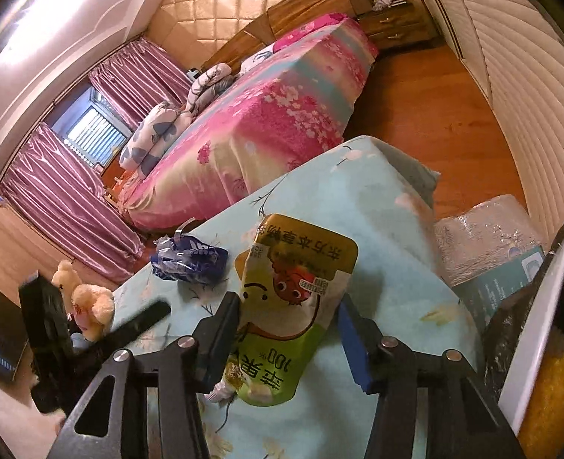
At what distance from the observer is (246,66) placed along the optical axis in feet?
6.21

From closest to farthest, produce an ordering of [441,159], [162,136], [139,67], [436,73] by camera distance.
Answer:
[441,159], [436,73], [162,136], [139,67]

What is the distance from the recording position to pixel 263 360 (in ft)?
0.34

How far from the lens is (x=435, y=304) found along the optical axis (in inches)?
3.33

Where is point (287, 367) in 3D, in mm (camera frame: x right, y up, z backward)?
(2, -68, -102)

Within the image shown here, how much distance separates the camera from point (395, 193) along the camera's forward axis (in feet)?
0.44

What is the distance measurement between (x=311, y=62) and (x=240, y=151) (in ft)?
1.88

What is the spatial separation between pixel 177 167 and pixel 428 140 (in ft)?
3.15

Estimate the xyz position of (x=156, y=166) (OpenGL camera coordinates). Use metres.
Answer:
(-0.855, 0.439, -1.391)

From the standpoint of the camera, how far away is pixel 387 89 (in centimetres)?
110.0

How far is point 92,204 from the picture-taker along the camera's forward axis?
1.81 meters

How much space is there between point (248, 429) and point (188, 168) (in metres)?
0.73

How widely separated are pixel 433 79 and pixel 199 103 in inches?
67.88

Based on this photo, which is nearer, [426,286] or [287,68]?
[426,286]

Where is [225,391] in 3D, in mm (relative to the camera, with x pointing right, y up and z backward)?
(-38, -106, -123)

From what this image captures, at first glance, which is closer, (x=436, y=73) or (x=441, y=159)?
(x=441, y=159)

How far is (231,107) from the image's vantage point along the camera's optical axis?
682 mm

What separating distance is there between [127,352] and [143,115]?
2905 mm

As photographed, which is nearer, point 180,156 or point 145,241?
point 180,156

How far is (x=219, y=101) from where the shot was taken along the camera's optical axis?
44.92 inches

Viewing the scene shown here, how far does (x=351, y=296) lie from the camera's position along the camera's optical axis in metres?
0.12

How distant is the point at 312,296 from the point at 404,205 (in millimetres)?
76

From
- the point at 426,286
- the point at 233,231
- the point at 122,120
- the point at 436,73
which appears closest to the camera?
the point at 426,286
